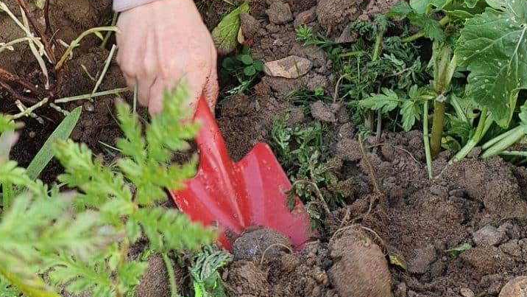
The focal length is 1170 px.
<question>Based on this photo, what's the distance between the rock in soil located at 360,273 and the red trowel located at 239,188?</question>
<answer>14.2 centimeters</answer>
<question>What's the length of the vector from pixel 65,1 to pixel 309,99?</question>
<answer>22.7 centimeters</answer>
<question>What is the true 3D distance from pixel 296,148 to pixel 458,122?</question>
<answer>11.8 centimeters</answer>
